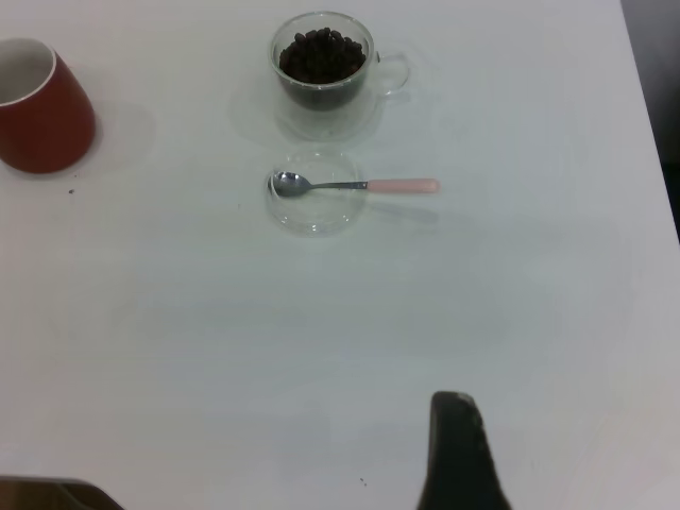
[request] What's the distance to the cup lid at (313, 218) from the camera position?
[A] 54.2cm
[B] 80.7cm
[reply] [A]
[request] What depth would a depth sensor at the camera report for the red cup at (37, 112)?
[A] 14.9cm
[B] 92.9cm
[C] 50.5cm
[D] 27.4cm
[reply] [C]
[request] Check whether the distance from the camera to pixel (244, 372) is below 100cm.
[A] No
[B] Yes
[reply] [B]
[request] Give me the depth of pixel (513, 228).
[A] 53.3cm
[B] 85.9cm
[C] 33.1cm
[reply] [A]
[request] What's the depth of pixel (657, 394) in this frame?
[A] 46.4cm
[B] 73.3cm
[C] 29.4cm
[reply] [A]
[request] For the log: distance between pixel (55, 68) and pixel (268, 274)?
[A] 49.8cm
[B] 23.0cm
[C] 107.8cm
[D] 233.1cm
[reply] [B]
